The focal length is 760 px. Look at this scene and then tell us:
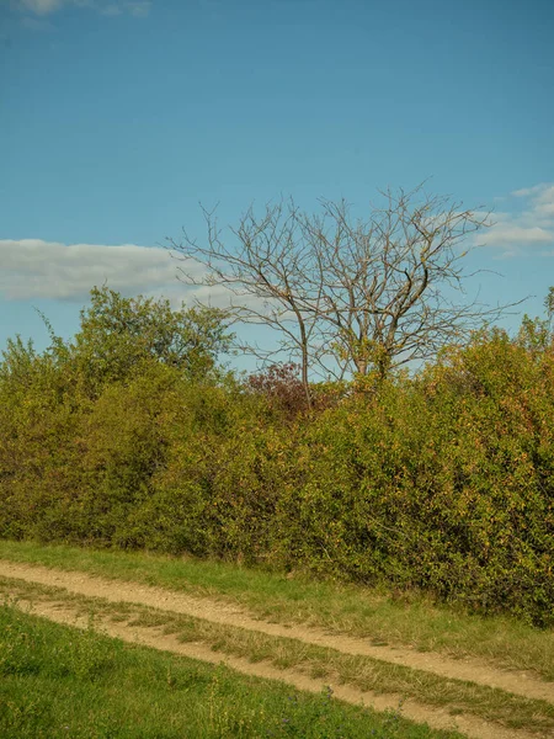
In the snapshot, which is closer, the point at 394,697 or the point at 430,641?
the point at 394,697

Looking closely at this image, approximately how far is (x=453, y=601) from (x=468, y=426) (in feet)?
7.87

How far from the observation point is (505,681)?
7633 millimetres

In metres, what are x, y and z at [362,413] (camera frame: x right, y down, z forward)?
(1.36, 0.70, 12.19)

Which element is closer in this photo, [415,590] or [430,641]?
[430,641]

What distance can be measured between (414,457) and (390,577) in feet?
6.37

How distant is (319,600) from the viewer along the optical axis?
36.5ft

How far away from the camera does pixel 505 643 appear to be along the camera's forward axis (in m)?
8.57

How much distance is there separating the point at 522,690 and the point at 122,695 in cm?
378

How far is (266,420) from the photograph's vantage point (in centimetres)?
1573

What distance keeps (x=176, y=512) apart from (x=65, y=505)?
382cm

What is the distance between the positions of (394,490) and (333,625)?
2248mm

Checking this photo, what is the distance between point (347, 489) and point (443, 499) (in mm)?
1766

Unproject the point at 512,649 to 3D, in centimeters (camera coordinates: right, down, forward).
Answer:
(258, 306, 837)

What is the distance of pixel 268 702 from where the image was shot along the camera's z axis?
626 cm

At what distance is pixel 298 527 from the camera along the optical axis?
12984 mm

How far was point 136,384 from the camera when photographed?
58.3ft

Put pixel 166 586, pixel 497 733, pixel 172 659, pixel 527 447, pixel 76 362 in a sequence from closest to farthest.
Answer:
1. pixel 497 733
2. pixel 172 659
3. pixel 527 447
4. pixel 166 586
5. pixel 76 362

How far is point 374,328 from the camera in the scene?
59.0 ft

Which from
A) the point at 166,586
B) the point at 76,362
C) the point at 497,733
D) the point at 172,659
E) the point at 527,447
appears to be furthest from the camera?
the point at 76,362

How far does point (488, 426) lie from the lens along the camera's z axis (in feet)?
34.0

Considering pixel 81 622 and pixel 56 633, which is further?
pixel 81 622

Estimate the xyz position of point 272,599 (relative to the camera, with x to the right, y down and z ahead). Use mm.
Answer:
(-64, 3405, 11344)
